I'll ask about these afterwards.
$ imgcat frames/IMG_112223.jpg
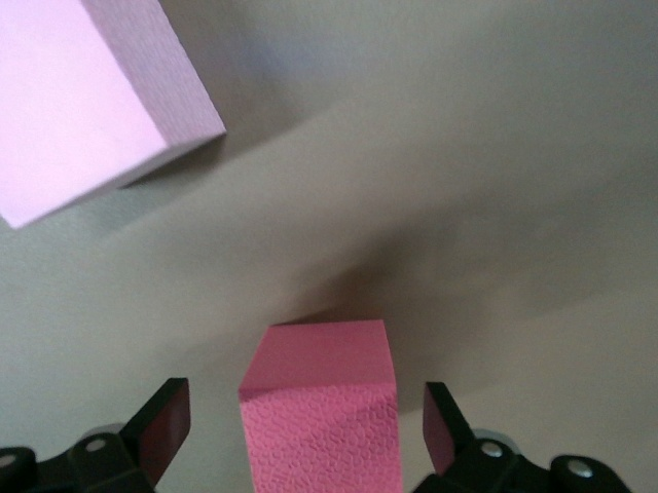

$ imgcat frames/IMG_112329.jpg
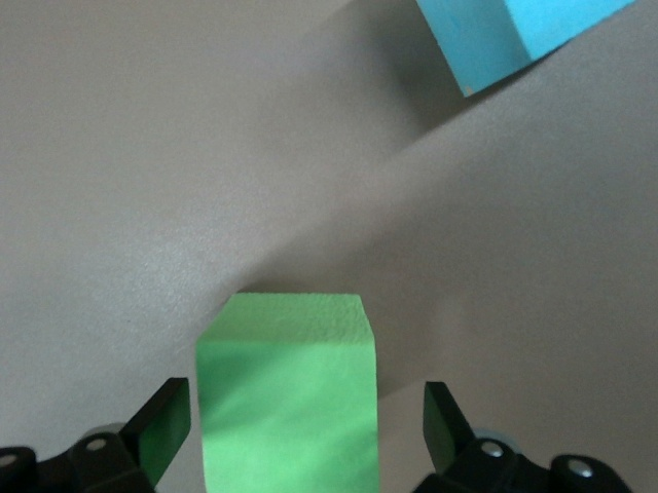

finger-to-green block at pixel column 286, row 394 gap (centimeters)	4
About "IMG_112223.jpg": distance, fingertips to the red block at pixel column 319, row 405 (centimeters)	3
